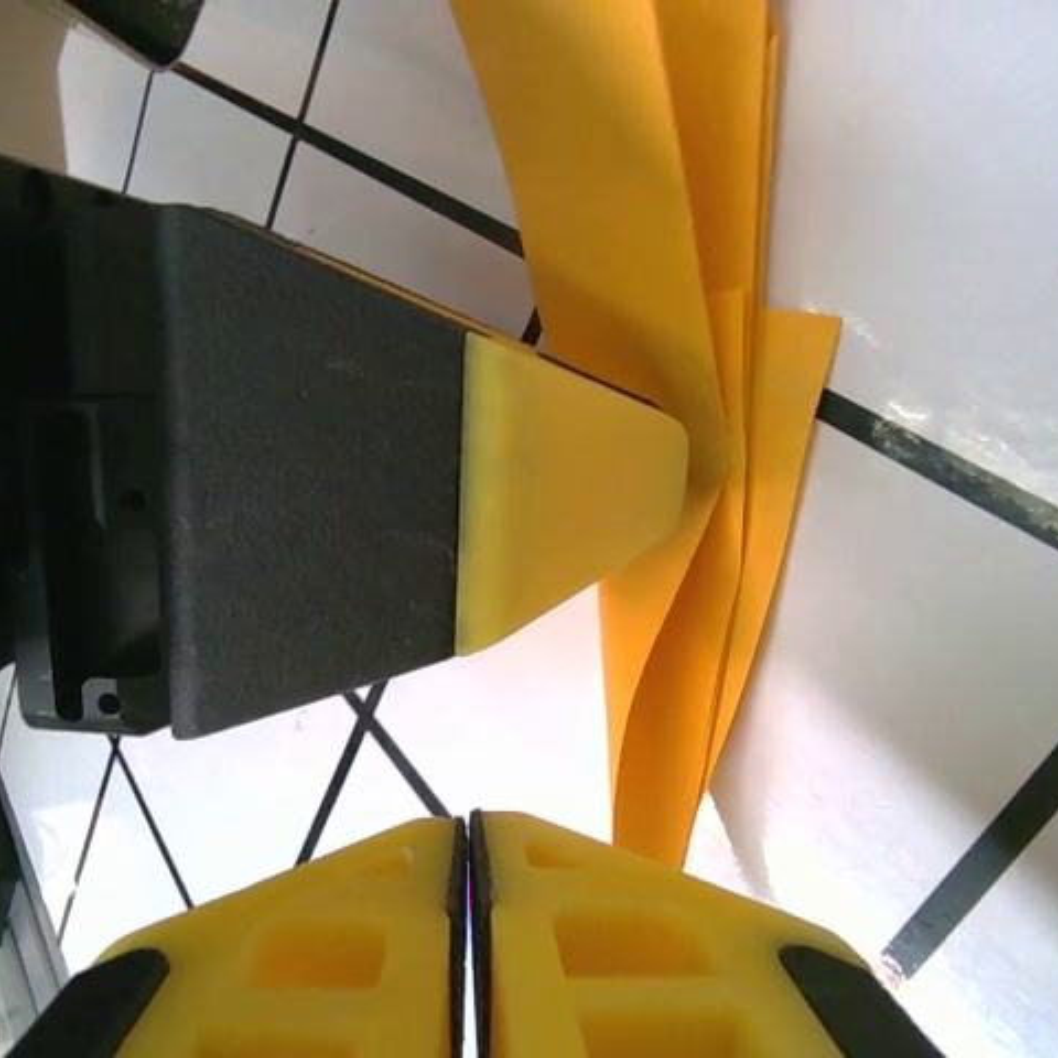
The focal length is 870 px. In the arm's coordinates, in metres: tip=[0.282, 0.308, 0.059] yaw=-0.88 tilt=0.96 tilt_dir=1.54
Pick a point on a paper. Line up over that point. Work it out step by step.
Paper: at (629, 155)
Going straight down, the gripper lands at: (707, 797)
Gap right in the image ≈ -0.003 m
Gap up in the image ≈ 0.094 m
Image right, in the arm's axes = (cos(yaw), sin(yaw)) = (cos(-0.88), sin(-0.88)) = (0.637, -0.771)
Image up, in the arm's axes = (-sin(yaw), cos(yaw)) = (0.771, 0.637)
Move = gap right × image right + gap up × image up = -0.003 × (0.637, -0.771) + 0.094 × (0.771, 0.637) = (0.071, 0.062) m
Target = tip + move = (0.282, 0.308) + (0.071, 0.062) = (0.353, 0.370) m
Distance to move = √(0.071² + 0.062²) = 0.094 m
Lined up already (within 0.02 m)? 0.094 ≥ 0.02, so no
